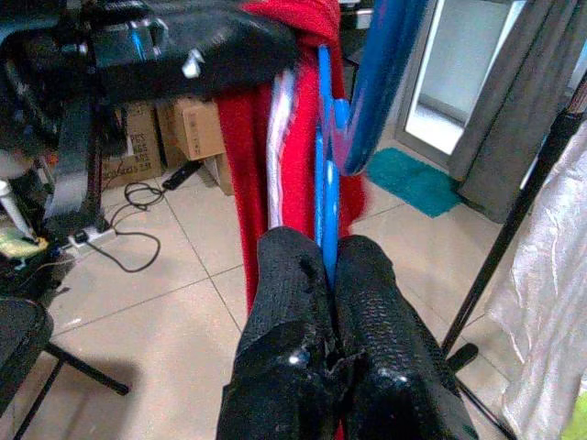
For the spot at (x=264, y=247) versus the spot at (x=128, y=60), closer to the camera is the spot at (x=264, y=247).
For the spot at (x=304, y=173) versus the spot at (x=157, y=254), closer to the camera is the spot at (x=304, y=173).
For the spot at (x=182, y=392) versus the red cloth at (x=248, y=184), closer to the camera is the red cloth at (x=248, y=184).
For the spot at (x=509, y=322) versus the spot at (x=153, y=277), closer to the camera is the spot at (x=509, y=322).
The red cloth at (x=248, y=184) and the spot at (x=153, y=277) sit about 1066 millimetres from each other.
